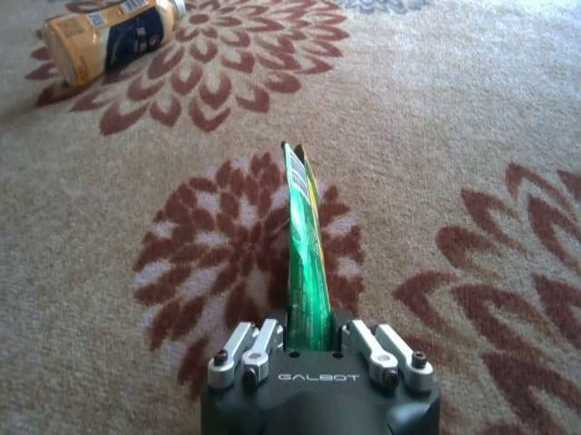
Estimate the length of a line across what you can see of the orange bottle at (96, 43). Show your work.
True span ≈ 18.6 cm
Edge pixels: (51, 55), (176, 24)
Span in pixels = √((176 - 51)² + (55 - 24)²) = 129 px
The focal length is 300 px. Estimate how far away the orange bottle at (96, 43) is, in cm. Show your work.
Distance from the camera = focal length · true span / span in pixels = 300 · 18.6 / 129 = 43.3 cm
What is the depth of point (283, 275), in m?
0.264
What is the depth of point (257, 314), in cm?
24.3
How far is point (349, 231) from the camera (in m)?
0.291
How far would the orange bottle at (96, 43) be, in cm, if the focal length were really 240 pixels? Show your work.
Distance from the camera = focal length · true span / span in pixels = 240 · 18.6 / 129 = 34.6 cm
